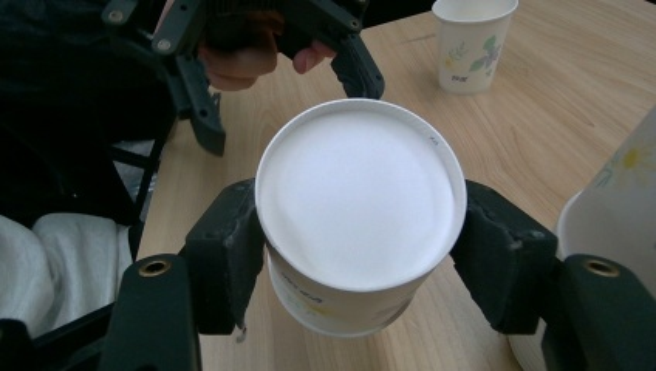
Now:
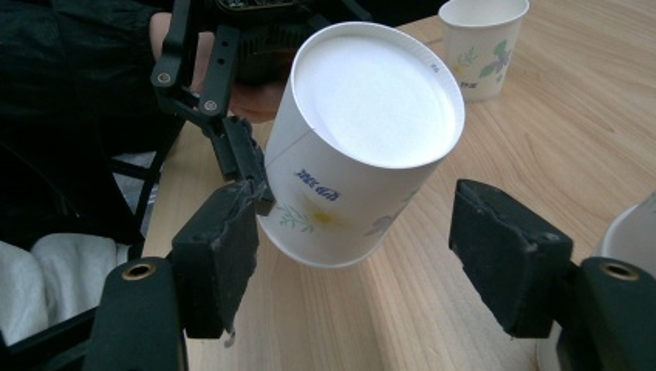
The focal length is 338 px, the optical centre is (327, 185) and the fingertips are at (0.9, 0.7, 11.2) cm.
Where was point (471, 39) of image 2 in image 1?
[462, 34]
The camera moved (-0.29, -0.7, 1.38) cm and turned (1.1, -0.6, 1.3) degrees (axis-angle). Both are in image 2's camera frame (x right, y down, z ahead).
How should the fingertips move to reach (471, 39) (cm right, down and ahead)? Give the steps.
Same point in image 1: (462, 34)
Lens distortion: small
Corrected for the turn = (462, 34) rotated by (-1.1, 0.6, -1.3) degrees = (462, 38)
Disparity in x = 462 - 471 = -9 px, too small to triangulate
Depth ≈ 28.5 cm
Right of the camera ≈ 12.3 cm
Down from the camera ≈ -12.4 cm
From the fingertips = (right, down, depth) - fingertips = (12.3, -12.4, 28.5) - (0.9, 0.7, 11.2) = (11.4, -13.1, 17.3) cm
Between the fingers? no
